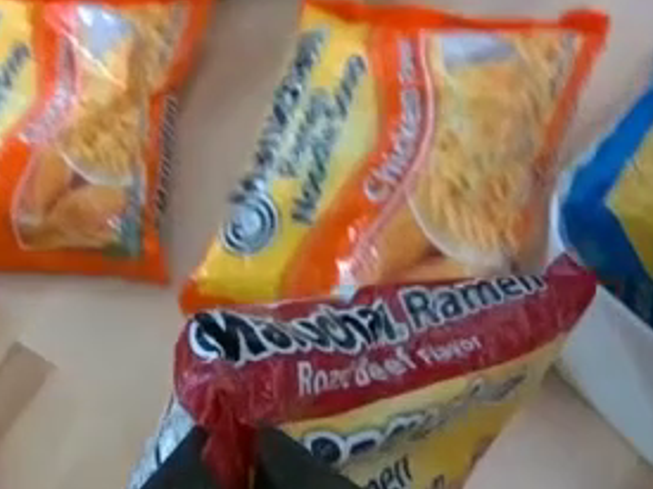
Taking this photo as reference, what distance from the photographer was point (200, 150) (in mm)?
338

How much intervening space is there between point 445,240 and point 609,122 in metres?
0.101

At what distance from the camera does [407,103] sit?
11.48 inches

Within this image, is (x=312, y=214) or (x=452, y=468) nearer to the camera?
(x=452, y=468)

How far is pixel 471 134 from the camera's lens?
0.926 feet

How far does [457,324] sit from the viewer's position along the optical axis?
133mm

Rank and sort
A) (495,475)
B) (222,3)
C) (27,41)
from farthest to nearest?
1. (222,3)
2. (27,41)
3. (495,475)

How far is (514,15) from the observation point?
35.5 centimetres

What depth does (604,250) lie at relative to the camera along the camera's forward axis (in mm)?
199

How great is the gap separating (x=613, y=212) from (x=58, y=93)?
22.5 centimetres

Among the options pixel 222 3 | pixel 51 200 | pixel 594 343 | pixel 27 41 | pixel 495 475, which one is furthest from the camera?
pixel 222 3

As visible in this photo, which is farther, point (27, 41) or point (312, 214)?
point (27, 41)

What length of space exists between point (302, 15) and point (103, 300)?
0.145 metres

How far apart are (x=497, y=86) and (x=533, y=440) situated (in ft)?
0.402

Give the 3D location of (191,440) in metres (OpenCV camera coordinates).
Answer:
(-0.017, 0.024, 0.094)

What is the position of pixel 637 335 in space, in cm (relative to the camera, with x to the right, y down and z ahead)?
(7.6, 2.4, 21.0)

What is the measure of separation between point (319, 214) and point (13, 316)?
0.138 metres

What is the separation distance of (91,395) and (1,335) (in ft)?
0.169

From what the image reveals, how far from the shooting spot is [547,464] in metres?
0.268

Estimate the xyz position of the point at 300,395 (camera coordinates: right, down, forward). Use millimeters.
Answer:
(-4, 22, 112)

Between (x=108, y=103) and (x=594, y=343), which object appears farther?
(x=108, y=103)

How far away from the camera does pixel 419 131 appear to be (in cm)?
28.5

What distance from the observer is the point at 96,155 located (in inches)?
11.89
